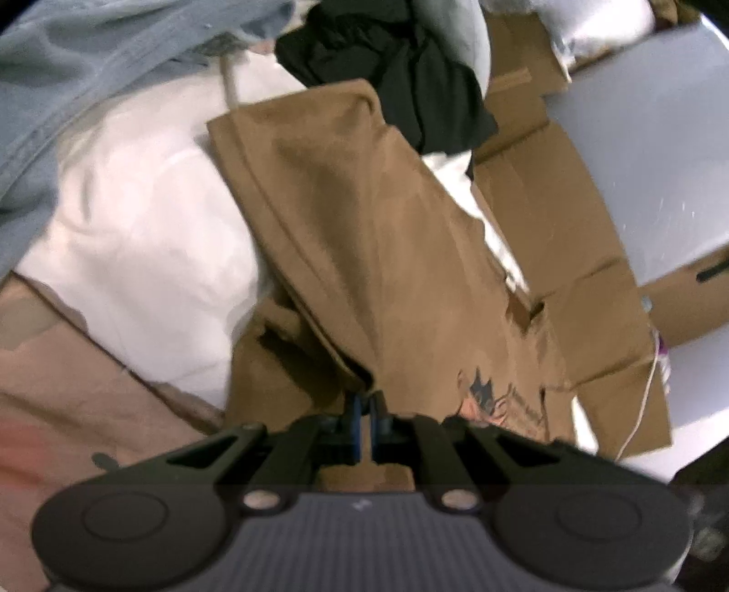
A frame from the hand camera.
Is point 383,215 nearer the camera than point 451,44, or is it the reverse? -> point 383,215
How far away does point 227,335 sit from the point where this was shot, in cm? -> 15.2 cm
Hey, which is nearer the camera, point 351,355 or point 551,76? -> point 351,355
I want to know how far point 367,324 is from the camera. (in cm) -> 16.7 cm
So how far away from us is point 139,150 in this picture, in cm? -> 14.0 cm
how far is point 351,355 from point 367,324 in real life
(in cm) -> 1.9 cm
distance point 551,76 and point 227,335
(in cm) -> 69.0 cm
